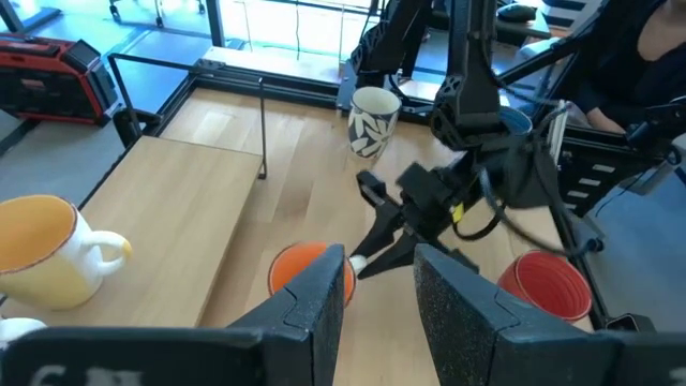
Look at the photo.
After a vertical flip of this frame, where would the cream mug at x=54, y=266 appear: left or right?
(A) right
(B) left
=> (B)
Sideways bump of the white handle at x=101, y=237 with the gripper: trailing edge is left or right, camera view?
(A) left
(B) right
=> (B)
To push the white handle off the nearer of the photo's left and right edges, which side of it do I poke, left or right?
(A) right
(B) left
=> (A)
